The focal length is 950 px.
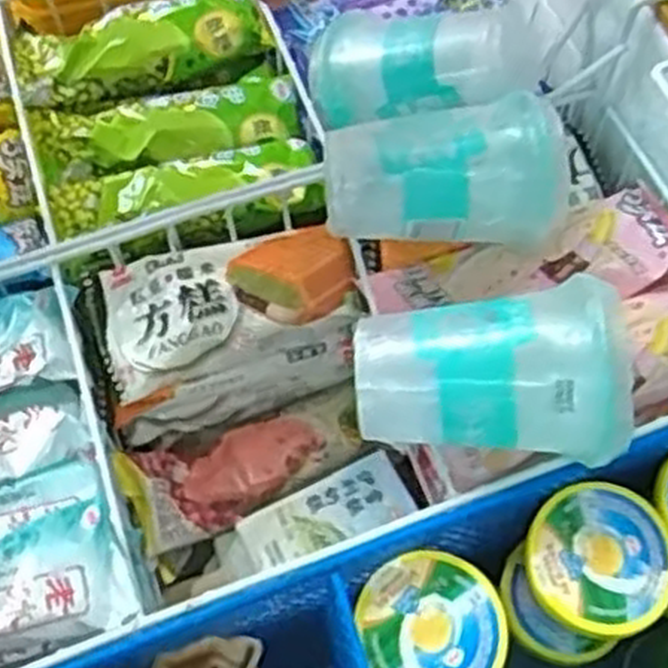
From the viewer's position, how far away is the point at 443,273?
1.855 feet

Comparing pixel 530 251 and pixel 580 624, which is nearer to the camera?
pixel 580 624

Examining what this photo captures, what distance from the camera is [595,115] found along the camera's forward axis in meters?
0.596

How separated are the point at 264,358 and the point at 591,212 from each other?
217 mm

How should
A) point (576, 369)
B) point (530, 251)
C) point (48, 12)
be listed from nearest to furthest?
point (576, 369) < point (530, 251) < point (48, 12)

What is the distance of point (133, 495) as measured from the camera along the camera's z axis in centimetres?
56.4

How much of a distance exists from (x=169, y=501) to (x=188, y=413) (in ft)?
0.189

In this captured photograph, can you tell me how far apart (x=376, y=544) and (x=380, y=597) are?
32mm

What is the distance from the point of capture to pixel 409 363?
45.5cm

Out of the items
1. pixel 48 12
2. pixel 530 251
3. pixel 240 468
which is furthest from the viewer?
pixel 48 12

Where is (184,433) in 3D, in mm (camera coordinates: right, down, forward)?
(-95, 61, 619)

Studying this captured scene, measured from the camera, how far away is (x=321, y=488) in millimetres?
578

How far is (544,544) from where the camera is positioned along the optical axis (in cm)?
49.5

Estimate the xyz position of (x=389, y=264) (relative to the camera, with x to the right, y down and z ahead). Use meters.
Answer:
(0.034, -0.043, 0.574)

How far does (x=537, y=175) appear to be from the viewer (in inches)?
20.08

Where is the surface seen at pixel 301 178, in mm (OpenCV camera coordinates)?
(-19, -94, 564)

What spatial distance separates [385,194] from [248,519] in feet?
0.682

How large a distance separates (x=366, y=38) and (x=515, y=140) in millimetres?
135

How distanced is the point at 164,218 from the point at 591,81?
27.9 cm

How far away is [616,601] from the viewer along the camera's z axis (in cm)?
48.2

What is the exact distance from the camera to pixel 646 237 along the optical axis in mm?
541

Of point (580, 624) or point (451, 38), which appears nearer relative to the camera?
point (580, 624)
